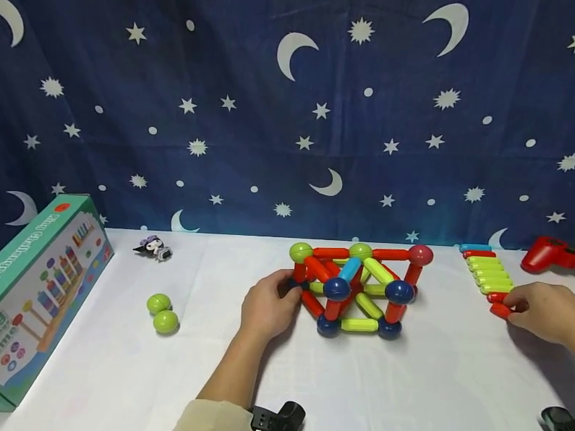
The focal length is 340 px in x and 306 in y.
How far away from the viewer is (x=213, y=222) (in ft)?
2.269

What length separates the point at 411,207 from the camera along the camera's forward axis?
64.6 cm

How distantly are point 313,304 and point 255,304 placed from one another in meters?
0.104

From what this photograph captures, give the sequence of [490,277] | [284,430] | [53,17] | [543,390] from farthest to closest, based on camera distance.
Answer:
1. [490,277]
2. [53,17]
3. [543,390]
4. [284,430]

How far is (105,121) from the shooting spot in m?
0.567

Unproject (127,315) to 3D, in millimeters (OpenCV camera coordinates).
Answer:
(-251, 173, 508)

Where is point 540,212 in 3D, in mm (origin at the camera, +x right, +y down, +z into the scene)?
(462, -6, 645)

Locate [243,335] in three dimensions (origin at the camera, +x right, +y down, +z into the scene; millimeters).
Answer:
(-55, 168, 413)

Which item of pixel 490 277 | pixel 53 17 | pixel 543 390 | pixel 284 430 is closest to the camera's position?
pixel 284 430

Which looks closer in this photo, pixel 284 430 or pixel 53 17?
pixel 284 430

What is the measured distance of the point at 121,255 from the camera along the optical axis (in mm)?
621

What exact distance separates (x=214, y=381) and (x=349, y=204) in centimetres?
40.7

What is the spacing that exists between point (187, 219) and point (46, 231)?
0.863 ft

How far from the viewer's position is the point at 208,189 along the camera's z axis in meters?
0.648

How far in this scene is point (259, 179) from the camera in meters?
0.638

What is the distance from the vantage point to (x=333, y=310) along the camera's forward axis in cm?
45.5

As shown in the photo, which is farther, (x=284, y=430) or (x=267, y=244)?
(x=267, y=244)

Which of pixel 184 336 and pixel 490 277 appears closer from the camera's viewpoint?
pixel 184 336

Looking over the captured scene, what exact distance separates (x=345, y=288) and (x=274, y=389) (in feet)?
0.549

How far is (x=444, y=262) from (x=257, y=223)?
0.362 meters

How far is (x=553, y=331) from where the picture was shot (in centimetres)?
40.2

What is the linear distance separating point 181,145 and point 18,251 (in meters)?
0.306

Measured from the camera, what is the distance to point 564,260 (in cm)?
59.8
